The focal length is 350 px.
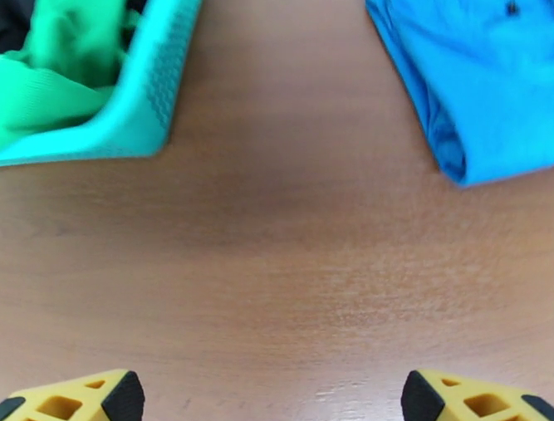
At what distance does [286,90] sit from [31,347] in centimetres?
32.1

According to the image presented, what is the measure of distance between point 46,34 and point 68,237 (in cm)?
17.0

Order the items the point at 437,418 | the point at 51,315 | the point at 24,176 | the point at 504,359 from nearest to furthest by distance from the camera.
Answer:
the point at 437,418
the point at 504,359
the point at 51,315
the point at 24,176

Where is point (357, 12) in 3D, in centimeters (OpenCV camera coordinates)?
(7.2, -17.6, 26.8)

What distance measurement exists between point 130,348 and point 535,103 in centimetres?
35.6

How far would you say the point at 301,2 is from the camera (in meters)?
0.279

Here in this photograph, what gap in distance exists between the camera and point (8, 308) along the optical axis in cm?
25.4

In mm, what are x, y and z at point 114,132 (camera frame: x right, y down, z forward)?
(-79, -38, 154)

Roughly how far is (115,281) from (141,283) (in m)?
0.024

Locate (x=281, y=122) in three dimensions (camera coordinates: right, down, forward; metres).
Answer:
(0.004, -0.064, 0.252)

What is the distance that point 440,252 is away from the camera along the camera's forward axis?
215 mm

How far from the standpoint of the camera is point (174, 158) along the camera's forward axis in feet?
0.847

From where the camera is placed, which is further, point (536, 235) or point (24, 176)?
point (24, 176)

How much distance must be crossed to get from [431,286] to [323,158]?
11.5cm

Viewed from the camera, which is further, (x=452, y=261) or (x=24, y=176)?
(x=24, y=176)

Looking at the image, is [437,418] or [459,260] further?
[459,260]

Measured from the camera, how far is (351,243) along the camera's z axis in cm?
22.5

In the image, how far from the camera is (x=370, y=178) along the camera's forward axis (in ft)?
0.765

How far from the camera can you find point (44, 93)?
15.8 cm

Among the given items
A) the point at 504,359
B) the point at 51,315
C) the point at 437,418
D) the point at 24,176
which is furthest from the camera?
the point at 24,176

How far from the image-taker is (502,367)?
7.39 inches

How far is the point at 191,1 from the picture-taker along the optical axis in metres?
0.256

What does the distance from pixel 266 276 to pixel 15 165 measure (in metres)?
0.294
